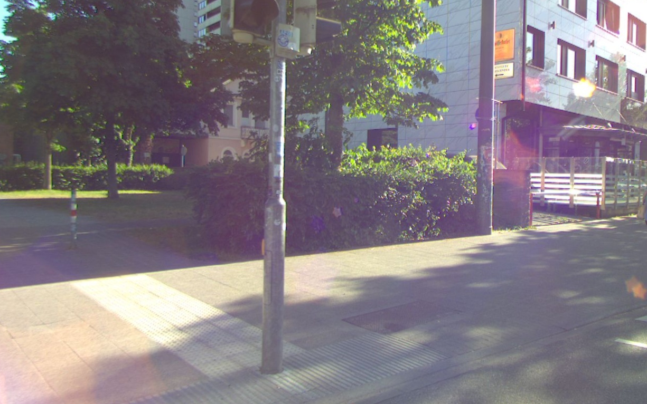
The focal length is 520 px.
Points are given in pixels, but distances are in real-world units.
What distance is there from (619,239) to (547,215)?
17.1ft

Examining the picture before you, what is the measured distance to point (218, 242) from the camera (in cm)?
952

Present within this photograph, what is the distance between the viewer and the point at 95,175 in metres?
30.9

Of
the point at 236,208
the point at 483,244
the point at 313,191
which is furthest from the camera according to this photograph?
the point at 483,244

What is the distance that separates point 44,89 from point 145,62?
3535 mm

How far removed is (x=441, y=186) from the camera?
1219 centimetres

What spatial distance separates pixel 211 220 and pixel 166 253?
119 centimetres

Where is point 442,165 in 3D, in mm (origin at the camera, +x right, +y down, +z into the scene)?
(3007, -882, 12949)

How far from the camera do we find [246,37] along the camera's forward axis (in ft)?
12.5

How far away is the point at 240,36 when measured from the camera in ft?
12.5

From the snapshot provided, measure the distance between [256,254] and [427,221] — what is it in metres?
4.62

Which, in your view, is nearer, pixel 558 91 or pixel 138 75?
pixel 138 75

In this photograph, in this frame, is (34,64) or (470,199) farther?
(34,64)

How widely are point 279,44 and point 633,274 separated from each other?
6.63m

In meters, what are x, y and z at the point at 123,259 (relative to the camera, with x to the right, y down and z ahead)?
(-2.92, 0.81, 8.12)

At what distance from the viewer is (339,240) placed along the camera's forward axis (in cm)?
1003

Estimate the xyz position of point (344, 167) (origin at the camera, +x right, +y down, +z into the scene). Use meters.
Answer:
(0.42, -0.66, 10.39)

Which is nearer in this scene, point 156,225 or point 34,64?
point 156,225

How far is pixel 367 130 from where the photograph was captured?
26856 mm

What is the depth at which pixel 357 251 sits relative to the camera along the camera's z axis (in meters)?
9.32

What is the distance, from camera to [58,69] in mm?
16630

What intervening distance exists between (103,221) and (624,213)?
17.2m

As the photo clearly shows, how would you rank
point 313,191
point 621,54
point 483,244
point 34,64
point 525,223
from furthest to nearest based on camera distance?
point 621,54 → point 34,64 → point 525,223 → point 483,244 → point 313,191
